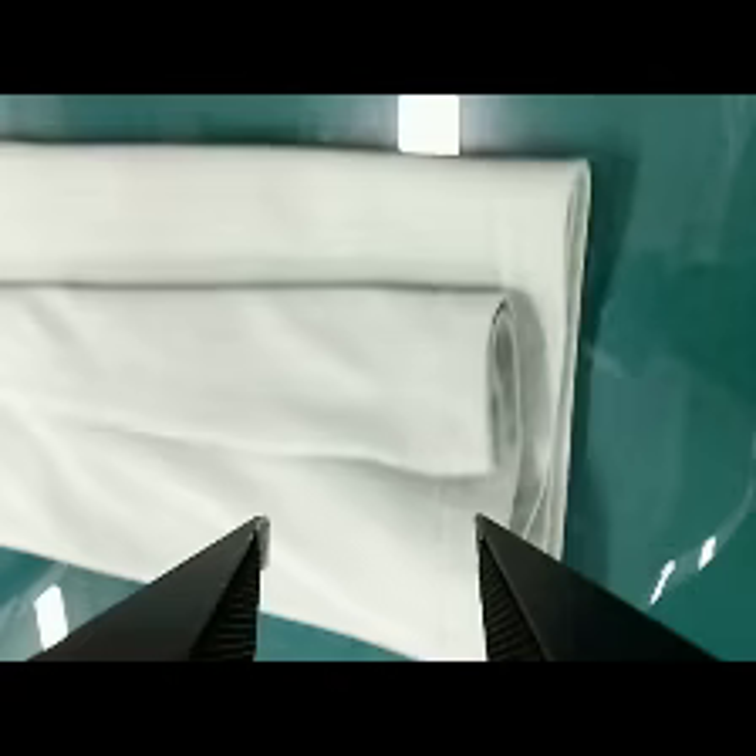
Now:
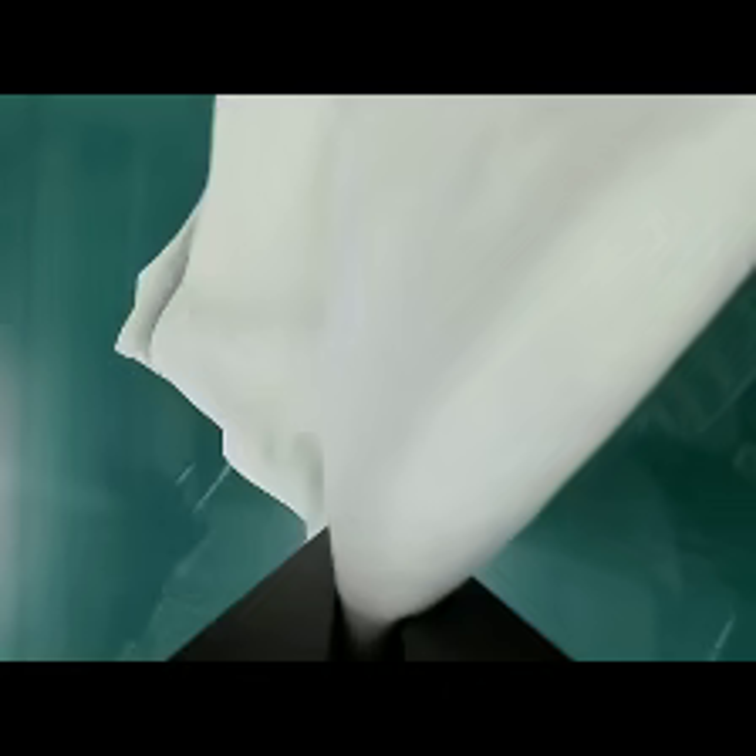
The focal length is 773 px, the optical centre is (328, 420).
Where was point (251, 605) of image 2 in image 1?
on the gripper
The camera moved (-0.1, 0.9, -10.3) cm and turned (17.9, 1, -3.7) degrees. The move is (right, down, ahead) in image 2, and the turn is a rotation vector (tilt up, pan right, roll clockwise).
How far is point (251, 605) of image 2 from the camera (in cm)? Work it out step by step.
Same point in image 1: it moves with the camera, so can't triangulate
Depth by eye: about 12.1 cm
